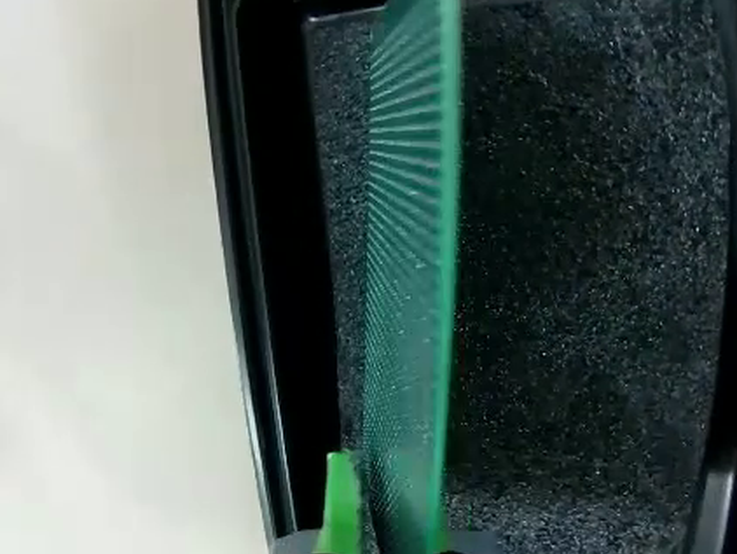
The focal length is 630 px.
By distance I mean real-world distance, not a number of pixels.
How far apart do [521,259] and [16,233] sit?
0.214 meters

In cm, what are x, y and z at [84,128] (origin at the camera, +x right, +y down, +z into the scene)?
(-10.4, -5.6, 21.1)

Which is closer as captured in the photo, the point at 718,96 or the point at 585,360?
the point at 718,96

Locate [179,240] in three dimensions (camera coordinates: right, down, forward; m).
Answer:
(-0.062, -0.012, 0.200)

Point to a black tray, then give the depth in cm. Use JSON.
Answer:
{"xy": [241, 238], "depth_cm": 15.8}

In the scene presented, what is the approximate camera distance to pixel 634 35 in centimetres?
12.0

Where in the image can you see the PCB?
(409, 238)

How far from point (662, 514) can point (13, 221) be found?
26.5 cm

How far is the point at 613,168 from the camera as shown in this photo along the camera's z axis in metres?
0.129

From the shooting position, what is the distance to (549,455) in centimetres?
14.7

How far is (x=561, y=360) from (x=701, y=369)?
33 millimetres

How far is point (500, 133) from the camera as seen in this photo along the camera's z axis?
14.1 cm

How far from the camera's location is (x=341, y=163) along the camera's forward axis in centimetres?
16.0

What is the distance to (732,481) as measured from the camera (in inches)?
4.93

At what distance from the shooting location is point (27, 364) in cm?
26.0

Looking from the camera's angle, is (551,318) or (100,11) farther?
(100,11)

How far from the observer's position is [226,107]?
151mm

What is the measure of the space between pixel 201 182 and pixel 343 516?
11.5 centimetres

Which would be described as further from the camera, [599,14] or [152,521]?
[152,521]
